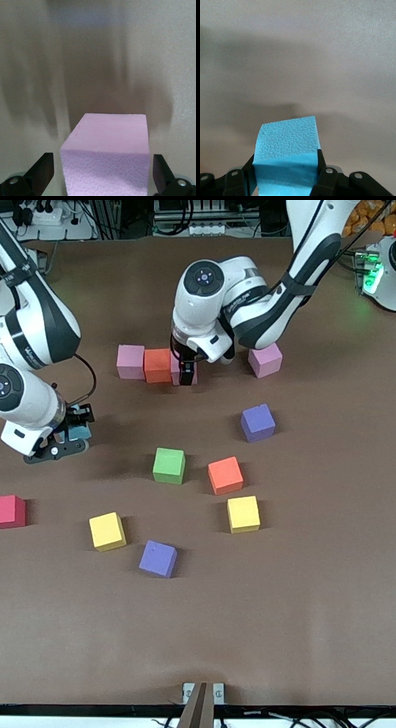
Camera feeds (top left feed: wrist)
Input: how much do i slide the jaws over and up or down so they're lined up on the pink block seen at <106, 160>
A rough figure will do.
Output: right by 1 centimetre; up by 3 centimetres
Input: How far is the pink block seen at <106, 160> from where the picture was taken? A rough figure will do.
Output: 11 centimetres
